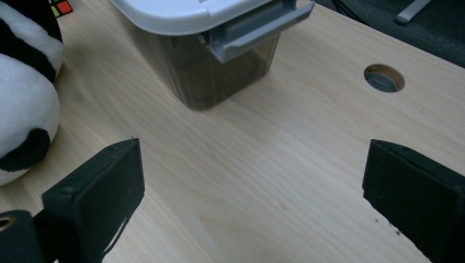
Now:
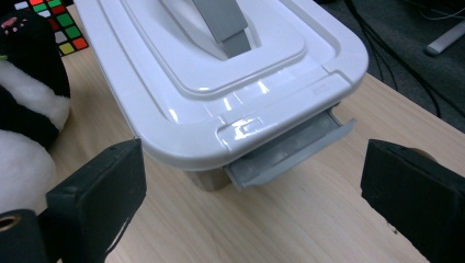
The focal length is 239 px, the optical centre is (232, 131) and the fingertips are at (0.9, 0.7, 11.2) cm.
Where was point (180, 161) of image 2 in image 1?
[167, 22]
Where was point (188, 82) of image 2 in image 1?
out of view
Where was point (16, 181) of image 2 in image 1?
[26, 93]
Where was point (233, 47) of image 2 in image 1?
out of view
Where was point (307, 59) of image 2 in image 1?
out of view
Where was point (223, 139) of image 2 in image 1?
[204, 6]
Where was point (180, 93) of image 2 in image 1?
out of view
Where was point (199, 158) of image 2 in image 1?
[182, 18]
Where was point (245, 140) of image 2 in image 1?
[222, 6]
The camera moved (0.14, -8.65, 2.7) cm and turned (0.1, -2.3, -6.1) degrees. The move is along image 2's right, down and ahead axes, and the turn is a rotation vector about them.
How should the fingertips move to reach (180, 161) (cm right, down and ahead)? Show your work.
Same point in image 1: (167, 22)
Lens distortion: small
With the camera's turn undone = (167, 22) rotated by (-0.1, 2.3, 6.1) degrees = (189, 18)
Disparity in y = 18 - 161 = -143 px
Pixels from centre = 18 - 131 = -113 px
Depth = (focal length * move down - pixels from centre * move ahead) / disparity = (239 * (-8.65) - (-113) * 2.7) / (-143) = (-2067.35 - (-305.1)) / (-143) = -1762.25 / (-143) = 12.3 cm
Right of the camera = (x - centre x) * depth / focal length = (180 - 232) * 12.3 / 239 = -2.7 cm
Down from the camera = (y - centre y) * depth / focal length = (161 - 131) * 12.3 / 239 = 1.5 cm
From the fingertips = (right, down, depth) - fingertips = (-2.7, 1.5, 12.3) - (0.9, 0.7, 11.2) = (-3.6, 0.8, 1.1) cm
Would closing now pinch that exact spot? maybe
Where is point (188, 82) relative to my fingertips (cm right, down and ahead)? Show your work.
Same point in image 1: out of view, so can't triangulate
Depth by eye ≈ 14.8 cm
Right of the camera = (x - centre x) * depth / focal length = (188 - 232) * 14.8 / 239 = -2.7 cm
Down from the camera = (y - centre y) * depth / focal length = (82 - 131) * 14.8 / 239 = -3.0 cm
From the fingertips = (right, down, depth) - fingertips = (-2.7, -3.0, 14.8) - (0.9, 0.7, 11.2) = (-3.6, -3.7, 3.6) cm
Would closing now pinch that exact spot? no
